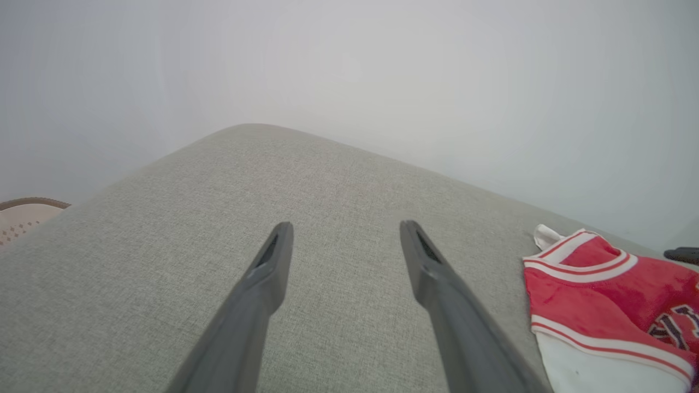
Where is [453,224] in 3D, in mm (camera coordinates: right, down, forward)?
(130, 42, 330)

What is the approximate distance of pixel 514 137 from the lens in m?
0.560

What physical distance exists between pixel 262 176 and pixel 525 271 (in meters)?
0.321

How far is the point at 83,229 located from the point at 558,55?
0.732m

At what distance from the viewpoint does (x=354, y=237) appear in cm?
27.9

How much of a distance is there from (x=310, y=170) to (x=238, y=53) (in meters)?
0.407

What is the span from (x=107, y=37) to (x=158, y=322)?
2.263ft

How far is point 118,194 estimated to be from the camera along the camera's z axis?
0.288 m

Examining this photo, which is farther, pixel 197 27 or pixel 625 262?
pixel 197 27

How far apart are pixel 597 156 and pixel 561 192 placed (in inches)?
3.93

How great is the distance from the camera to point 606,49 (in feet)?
1.496

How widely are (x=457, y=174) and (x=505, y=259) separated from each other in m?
0.355

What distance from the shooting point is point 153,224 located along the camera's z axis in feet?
0.838

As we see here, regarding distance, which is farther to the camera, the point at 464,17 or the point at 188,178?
the point at 464,17

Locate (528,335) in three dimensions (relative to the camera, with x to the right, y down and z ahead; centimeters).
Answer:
(15.4, 12.4, 22.4)

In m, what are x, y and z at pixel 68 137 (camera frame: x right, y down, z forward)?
(-0.618, -0.118, 0.567)

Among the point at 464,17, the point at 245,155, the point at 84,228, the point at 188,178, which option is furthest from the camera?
the point at 464,17

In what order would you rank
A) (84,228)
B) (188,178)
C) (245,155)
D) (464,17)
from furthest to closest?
(464,17) → (245,155) → (188,178) → (84,228)

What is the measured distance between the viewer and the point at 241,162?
1.223 feet

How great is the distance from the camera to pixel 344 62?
558 millimetres

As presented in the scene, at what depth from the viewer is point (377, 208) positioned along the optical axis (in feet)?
1.075

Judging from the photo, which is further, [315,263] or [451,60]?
[451,60]

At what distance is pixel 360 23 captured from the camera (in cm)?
51.7
